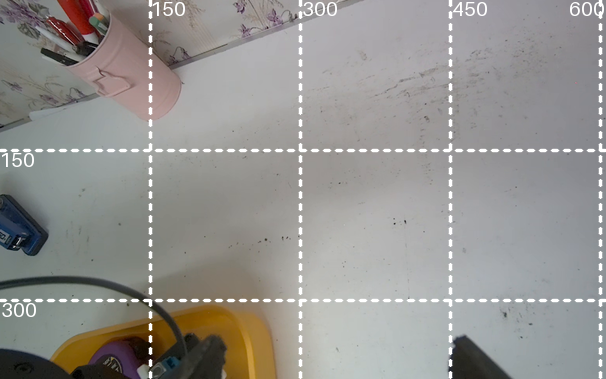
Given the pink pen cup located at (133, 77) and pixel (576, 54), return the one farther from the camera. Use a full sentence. Between the pink pen cup located at (133, 77) and pixel (576, 54), the greater distance from the camera belongs to the pink pen cup located at (133, 77).
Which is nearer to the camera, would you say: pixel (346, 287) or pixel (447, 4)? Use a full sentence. Depth-wise, of pixel (346, 287) and pixel (447, 4), the nearer is pixel (346, 287).
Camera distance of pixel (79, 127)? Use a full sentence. Measured from the camera, pixel (79, 127) is 53 centimeters away.
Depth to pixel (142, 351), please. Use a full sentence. The camera is separated from pixel (142, 351) by 31 centimeters.
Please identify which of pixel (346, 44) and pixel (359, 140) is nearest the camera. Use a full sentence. In the comparison between pixel (346, 44) and pixel (359, 140), the closer to the camera is pixel (359, 140).
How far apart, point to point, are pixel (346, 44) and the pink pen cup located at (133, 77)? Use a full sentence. In the real scene, pixel (346, 44) and the pink pen cup located at (133, 77) are separated by 31 centimeters, point to point.
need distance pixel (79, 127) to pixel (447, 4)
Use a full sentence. The distance of pixel (79, 127) from pixel (447, 4) is about 64 centimeters.
